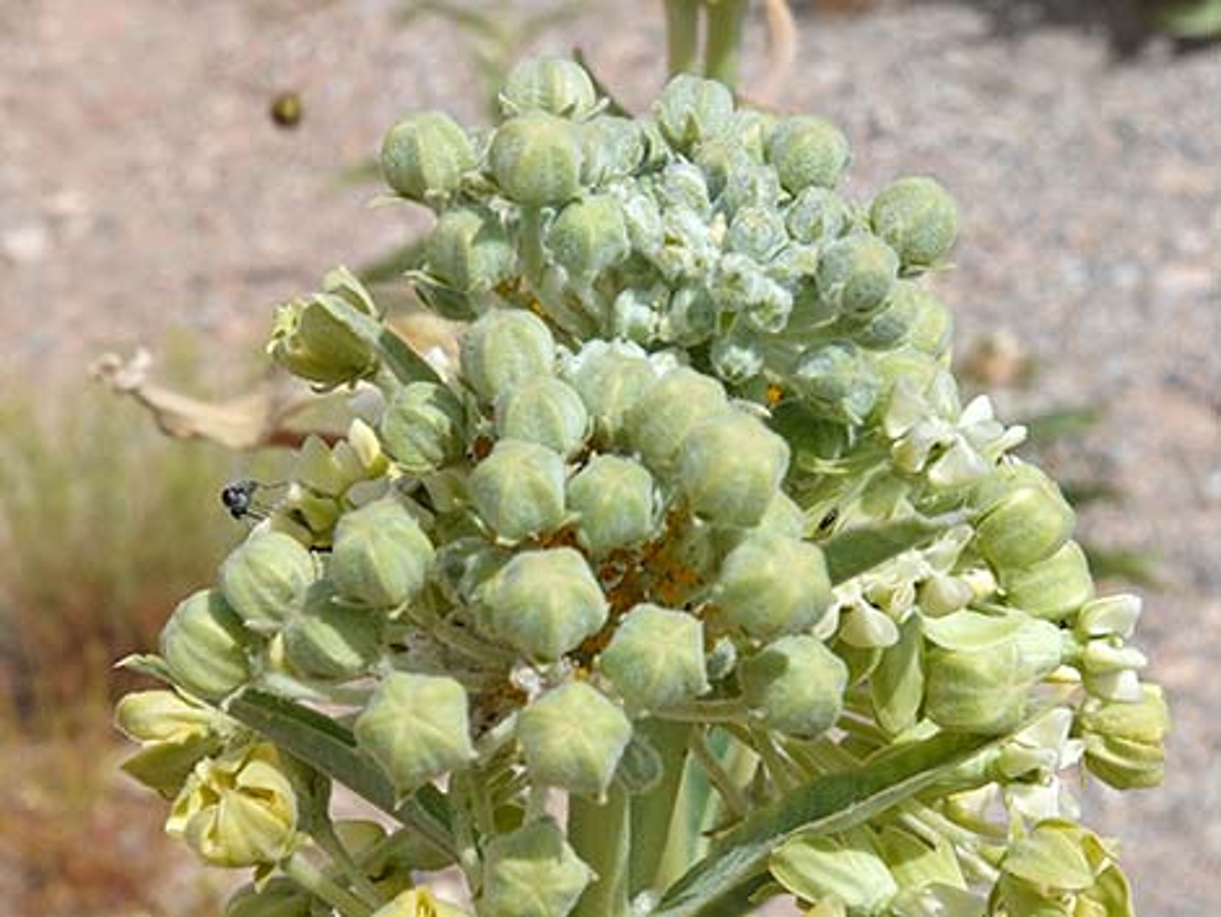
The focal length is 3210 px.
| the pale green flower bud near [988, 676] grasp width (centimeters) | 1 |
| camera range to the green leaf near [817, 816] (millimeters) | 282 |
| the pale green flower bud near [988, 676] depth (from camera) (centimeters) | 28 |
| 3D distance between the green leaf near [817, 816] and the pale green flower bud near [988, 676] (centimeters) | 2 |
